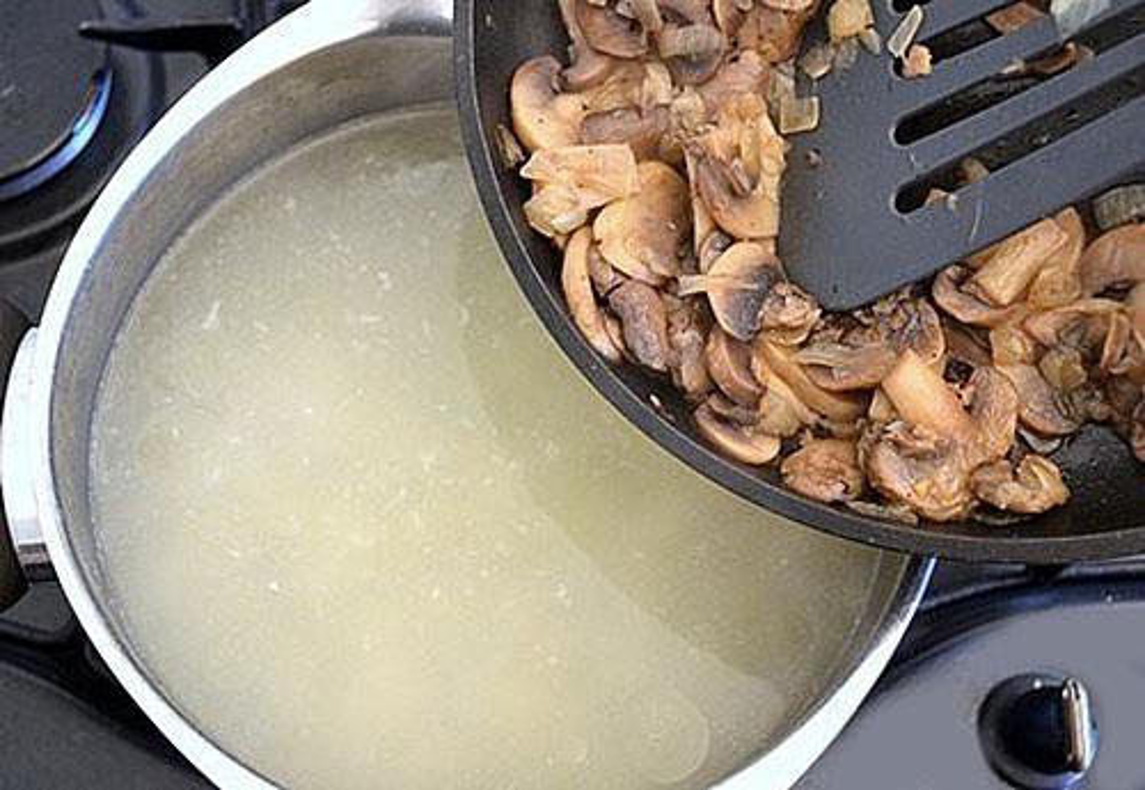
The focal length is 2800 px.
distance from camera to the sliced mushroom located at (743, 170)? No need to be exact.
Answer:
It's 74cm away.
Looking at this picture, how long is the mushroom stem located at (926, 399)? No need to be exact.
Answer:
3cm, roughly.
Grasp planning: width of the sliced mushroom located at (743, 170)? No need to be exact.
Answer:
2cm, roughly.
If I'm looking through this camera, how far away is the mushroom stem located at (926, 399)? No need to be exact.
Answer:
It's about 73cm away.
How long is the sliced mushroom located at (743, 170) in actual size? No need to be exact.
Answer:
4cm, roughly.
